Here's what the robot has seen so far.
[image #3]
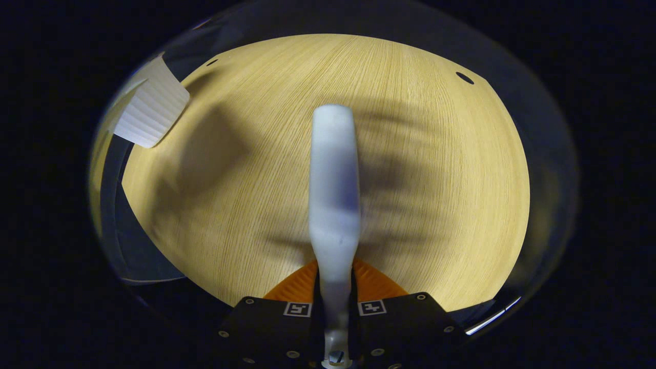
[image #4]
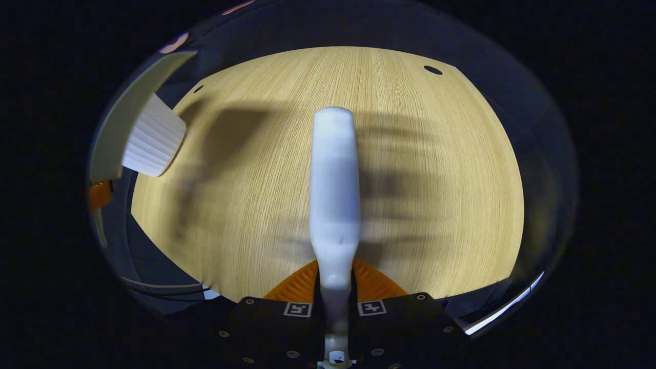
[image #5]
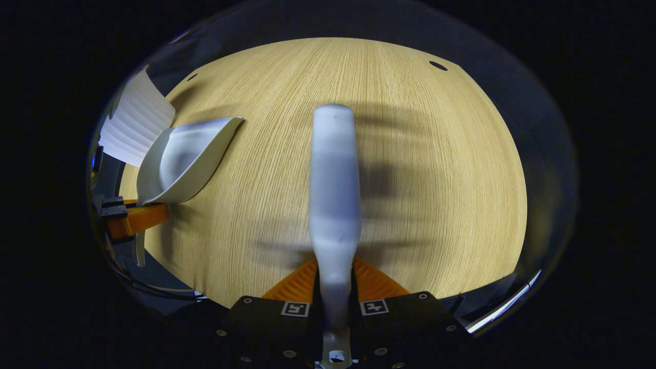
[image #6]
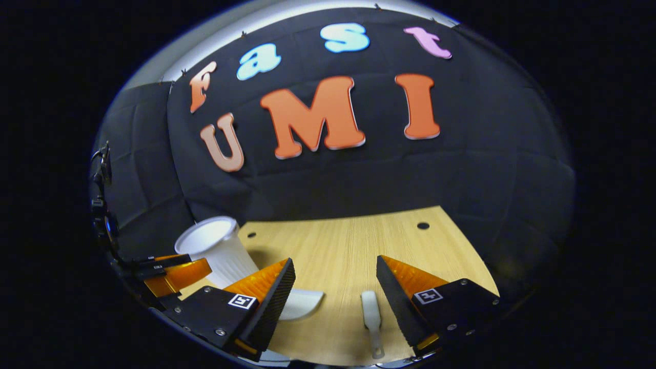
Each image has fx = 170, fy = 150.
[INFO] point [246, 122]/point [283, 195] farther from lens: Point [283, 195].
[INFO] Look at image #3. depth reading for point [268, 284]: 13 cm.
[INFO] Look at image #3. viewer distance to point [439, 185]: 13 cm.
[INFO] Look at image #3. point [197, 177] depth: 15 cm.
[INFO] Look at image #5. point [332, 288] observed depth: 9 cm.
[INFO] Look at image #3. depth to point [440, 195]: 13 cm.
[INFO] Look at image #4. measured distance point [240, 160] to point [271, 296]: 18 cm.
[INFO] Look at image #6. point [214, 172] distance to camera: 51 cm.
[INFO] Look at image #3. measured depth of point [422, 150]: 14 cm.
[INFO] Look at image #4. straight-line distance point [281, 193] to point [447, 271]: 22 cm.
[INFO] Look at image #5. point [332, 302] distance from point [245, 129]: 24 cm.
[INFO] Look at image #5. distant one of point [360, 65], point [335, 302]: Point [360, 65].
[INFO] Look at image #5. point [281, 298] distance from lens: 8 cm.
